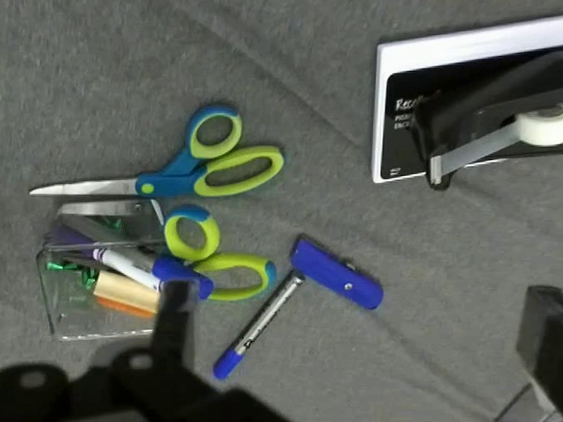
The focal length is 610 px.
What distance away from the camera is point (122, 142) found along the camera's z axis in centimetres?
48.1

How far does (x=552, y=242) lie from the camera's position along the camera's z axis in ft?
2.119

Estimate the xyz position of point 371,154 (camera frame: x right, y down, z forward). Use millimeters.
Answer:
(77, -49, 529)

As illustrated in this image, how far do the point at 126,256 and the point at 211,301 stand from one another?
157 millimetres

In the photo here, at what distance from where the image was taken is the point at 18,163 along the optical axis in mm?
473

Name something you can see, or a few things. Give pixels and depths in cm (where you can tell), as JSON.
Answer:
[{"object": "small clear container", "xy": [88, 325]}, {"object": "tape dispenser", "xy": [551, 73], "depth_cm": 46.0}, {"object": "blue cutter", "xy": [338, 274], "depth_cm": 59.8}, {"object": "marker", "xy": [265, 320], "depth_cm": 62.3}]

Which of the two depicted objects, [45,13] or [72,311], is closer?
[45,13]

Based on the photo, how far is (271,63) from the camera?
18.30 inches

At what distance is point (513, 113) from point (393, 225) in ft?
0.556

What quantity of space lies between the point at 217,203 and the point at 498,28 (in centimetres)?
26.3

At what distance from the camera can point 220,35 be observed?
44.5 centimetres

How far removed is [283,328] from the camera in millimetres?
651

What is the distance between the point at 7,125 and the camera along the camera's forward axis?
0.453 metres

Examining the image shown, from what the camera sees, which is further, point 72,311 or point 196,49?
point 72,311

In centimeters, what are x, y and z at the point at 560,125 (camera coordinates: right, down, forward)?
(19.7, -6.0, 44.5)

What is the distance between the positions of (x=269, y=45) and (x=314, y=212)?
0.543 ft

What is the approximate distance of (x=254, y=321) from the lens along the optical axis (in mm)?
629

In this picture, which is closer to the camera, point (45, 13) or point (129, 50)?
point (45, 13)
